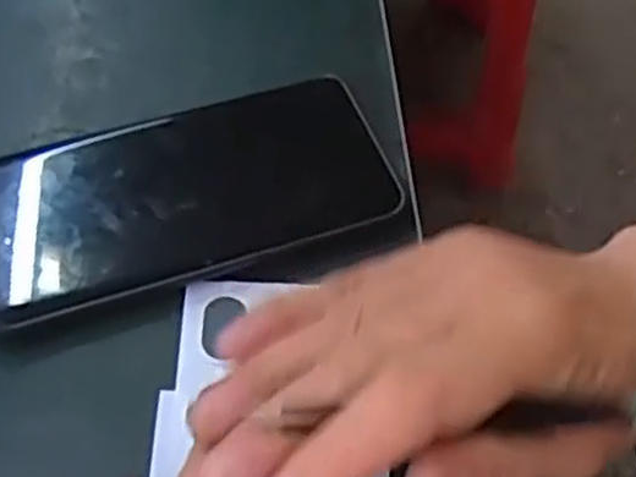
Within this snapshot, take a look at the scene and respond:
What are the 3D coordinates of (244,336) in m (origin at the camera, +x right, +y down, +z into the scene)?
(-0.021, 0.028, 0.258)

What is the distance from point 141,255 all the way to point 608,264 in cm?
16.1

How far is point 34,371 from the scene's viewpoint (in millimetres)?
308

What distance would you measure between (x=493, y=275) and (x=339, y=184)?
0.12m

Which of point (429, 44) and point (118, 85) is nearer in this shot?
point (118, 85)

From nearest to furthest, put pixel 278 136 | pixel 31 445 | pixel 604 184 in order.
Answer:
pixel 31 445, pixel 278 136, pixel 604 184

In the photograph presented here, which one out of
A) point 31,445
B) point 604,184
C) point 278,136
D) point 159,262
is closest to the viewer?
point 31,445

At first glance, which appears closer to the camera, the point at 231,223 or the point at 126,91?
the point at 231,223

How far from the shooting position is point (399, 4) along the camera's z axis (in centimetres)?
129.3

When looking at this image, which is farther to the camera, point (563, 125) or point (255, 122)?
point (563, 125)

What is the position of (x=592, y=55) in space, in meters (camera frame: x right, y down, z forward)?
(0.411, -0.274, 1.362)

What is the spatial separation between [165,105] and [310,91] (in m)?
0.06

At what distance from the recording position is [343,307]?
25.7cm

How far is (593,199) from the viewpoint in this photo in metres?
1.22

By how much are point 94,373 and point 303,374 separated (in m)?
0.10

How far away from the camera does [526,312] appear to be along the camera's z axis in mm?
230

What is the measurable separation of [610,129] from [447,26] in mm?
274

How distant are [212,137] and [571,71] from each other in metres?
1.08

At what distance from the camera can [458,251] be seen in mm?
260

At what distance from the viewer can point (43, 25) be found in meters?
0.40

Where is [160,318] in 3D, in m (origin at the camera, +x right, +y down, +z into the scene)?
(-0.057, 0.029, 0.323)

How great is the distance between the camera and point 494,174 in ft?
3.98

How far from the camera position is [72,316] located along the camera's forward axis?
1.045 feet
